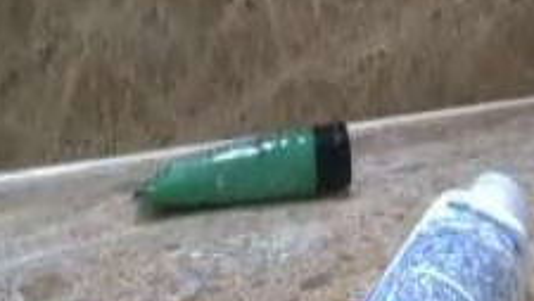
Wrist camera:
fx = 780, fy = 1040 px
longest side of the green tube ... 10 centimeters
distance from camera to the green tube ... 36 centimeters
